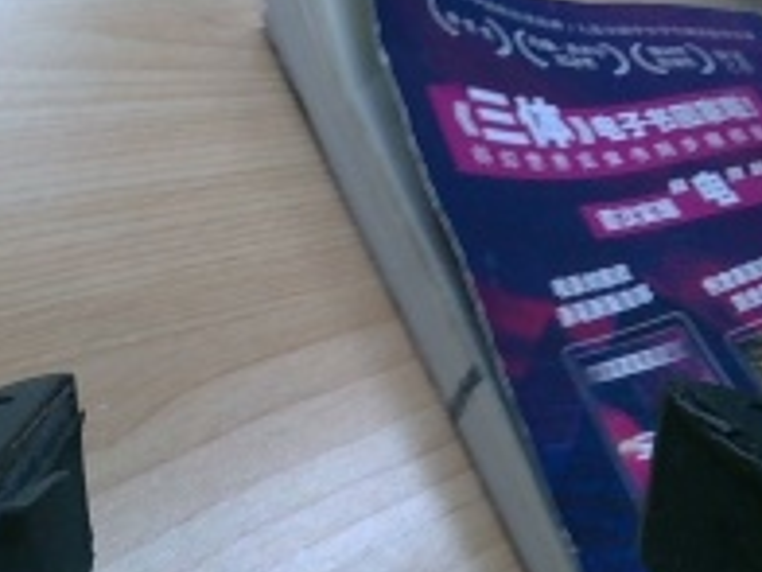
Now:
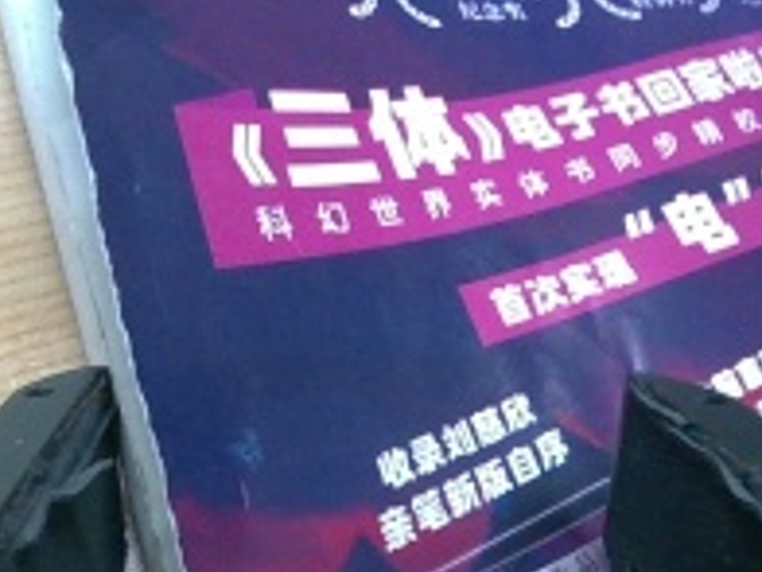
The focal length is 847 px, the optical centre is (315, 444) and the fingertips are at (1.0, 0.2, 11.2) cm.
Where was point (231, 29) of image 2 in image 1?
[443, 50]
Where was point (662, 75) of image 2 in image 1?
[684, 106]
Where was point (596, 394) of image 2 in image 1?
[664, 270]
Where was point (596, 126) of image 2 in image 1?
[646, 131]
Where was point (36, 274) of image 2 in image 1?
[320, 191]
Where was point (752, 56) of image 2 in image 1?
[738, 100]
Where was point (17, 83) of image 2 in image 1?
[296, 83]
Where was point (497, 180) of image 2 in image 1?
[592, 154]
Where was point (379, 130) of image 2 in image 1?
[524, 117]
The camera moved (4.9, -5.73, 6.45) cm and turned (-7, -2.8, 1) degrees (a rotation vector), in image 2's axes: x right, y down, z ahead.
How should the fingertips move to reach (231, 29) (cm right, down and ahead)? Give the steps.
Same point in image 1: (443, 50)
Lens distortion: small
With the camera's turn undone = (443, 50) rotated by (7, 2.8, -1) degrees = (488, -91)
Parallax in x = 488 - 231 = 257 px
Pixels from centre = 488 - 315 = 173 px
Depth = (focal length · move right - pixels from centre · move ahead) / parallax = (847 · 4.9 - 173 · 6.45) / 257 = (4150.3 - 1115.85) / 257 = 3034.45 / 257 = 11.8 cm
Right of the camera = (x - centre x) · depth / focal length = (231 - 315) · 11.8 / 847 = -1.2 cm
Down from the camera = (y - centre y) · depth / focal length = (29 - 444) · 11.8 / 847 = -5.8 cm
Offset = (right, down, depth) - fingertips = (-1.2, -5.8, 11.8) - (1.0, 0.2, 11.2) = (-2.2, -6.0, 0.6) cm
If I closed now, would that point be between the fingertips? no
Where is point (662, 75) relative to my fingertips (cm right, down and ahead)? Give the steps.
Same point in image 1: (684, 106)
Lens distortion: small
With the camera's turn undone = (684, 106) rotated by (7, 2.8, -1) degrees = (751, -38)
Parallax in y = -38 - 75 = -113 px
Pixels from centre = -38 - 444 = -482 px
Depth = (focal length · move down - pixels from centre · move ahead) / parallax = (847 · (-5.73) - (-482) · 6.45) / (-113) = (-4853.31 - (-3108.9)) / (-113) = -1744.41 / (-113) = 15.4 cm
Right of the camera = (x - centre x) · depth / focal length = (662 - 315) · 15.4 / 847 = 6.3 cm
Down from the camera = (y - centre y) · depth / focal length = (75 - 444) · 15.4 / 847 = -6.7 cm
Offset = (right, down, depth) - fingertips = (6.3, -6.7, 15.4) - (1.0, 0.2, 11.2) = (5.3, -6.9, 4.2) cm
If I closed now, would that point be between the fingertips? no
